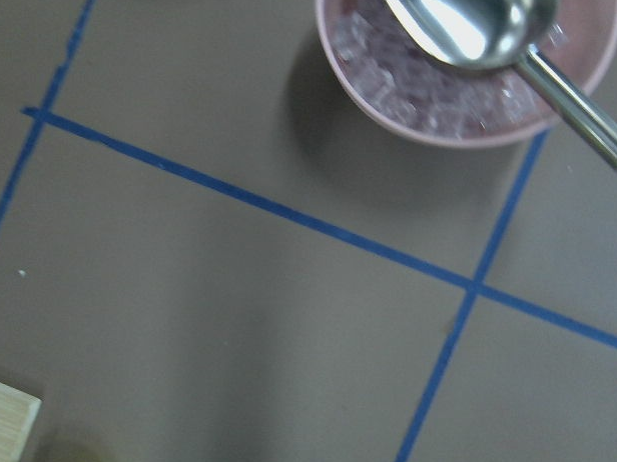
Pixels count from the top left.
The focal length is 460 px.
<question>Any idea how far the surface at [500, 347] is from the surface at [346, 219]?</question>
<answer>About 17.2 centimetres.</answer>
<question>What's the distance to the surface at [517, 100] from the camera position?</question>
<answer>About 33.6 centimetres.</answer>
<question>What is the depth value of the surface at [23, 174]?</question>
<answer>About 39.7 centimetres.</answer>
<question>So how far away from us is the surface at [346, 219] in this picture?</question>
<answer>About 39.5 centimetres.</answer>
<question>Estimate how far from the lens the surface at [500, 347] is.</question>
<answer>About 39.5 centimetres.</answer>
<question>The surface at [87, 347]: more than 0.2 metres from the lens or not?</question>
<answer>Yes.</answer>
